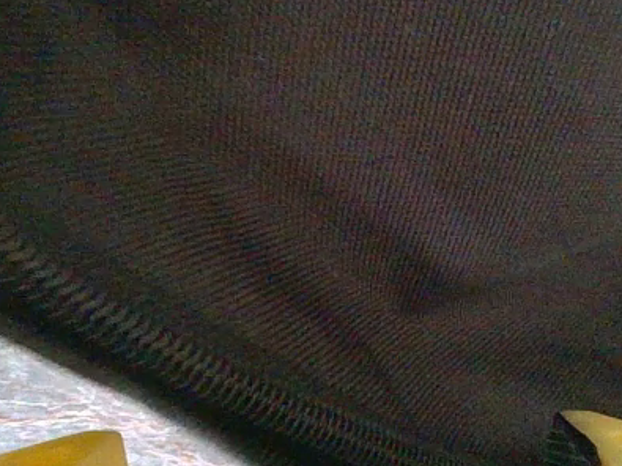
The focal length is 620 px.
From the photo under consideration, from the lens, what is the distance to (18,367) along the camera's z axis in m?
0.187

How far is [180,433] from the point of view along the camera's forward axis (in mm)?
216

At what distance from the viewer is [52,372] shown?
19.1 centimetres

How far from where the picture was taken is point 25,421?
0.637 feet
